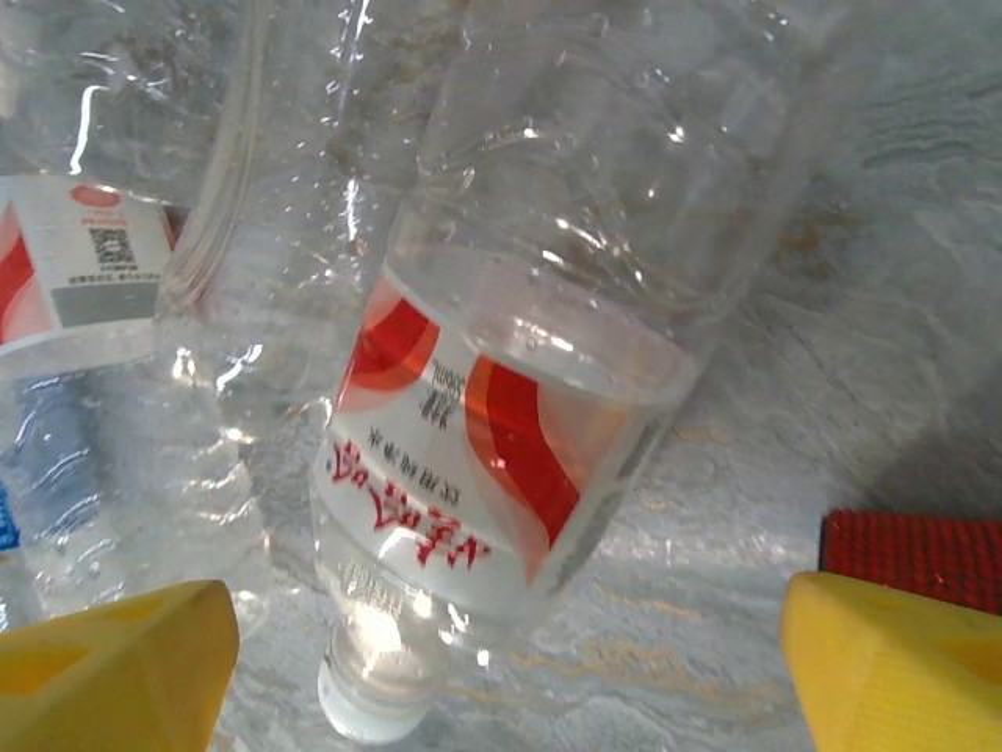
Q1. Before the grasp: does the red-and-white label fit within a 10cm grip aperture?
A1. yes

Q2. how far the red-and-white label near x=501, y=408 from the red glittery tube near x=916, y=558
Report lengths in centimetres. Number only.
A2. 8

